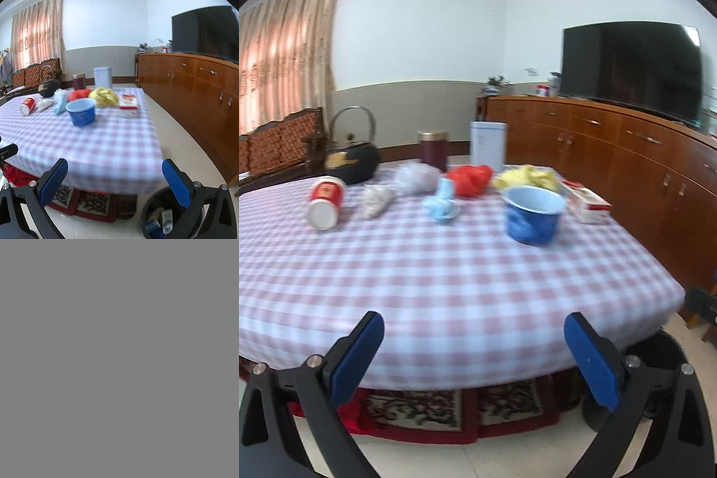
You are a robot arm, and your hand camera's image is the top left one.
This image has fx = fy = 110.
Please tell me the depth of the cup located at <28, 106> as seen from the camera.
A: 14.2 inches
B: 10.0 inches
A
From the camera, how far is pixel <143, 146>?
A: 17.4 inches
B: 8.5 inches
B
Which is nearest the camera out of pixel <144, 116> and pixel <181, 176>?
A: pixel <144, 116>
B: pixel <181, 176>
B
